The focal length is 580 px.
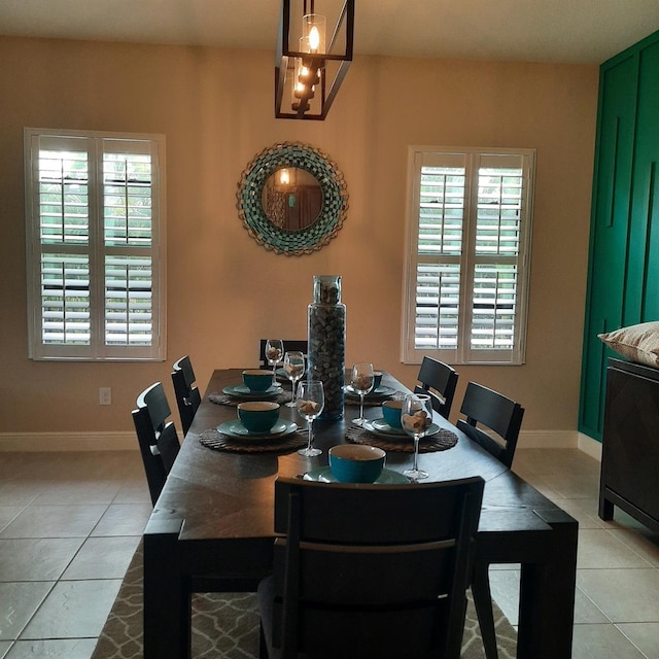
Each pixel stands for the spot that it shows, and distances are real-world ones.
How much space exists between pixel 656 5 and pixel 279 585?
11.4 feet

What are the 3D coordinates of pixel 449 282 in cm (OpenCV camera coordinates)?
(81, -32, 393)

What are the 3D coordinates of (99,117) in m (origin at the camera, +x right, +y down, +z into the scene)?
(-1.46, -1.34, 3.70)

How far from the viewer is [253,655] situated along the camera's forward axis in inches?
72.6

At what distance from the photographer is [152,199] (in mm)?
3732

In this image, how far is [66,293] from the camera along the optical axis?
3.72 metres

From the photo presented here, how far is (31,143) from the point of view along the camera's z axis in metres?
3.64

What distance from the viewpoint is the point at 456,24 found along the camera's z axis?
3.34m

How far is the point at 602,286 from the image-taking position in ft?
12.6

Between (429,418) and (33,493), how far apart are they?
2.59 m

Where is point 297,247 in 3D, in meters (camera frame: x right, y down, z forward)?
(-0.21, -0.54, 3.85)

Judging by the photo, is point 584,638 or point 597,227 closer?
point 584,638

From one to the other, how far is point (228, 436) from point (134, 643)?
2.65 ft

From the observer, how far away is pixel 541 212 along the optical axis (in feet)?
13.0

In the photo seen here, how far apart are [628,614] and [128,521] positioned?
7.10 feet

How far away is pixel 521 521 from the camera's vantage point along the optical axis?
1.18 metres

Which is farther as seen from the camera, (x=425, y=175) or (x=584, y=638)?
(x=425, y=175)

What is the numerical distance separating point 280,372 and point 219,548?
1702 millimetres

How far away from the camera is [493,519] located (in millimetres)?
1185

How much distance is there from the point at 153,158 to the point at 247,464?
2.81 meters

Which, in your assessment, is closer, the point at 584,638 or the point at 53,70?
the point at 584,638
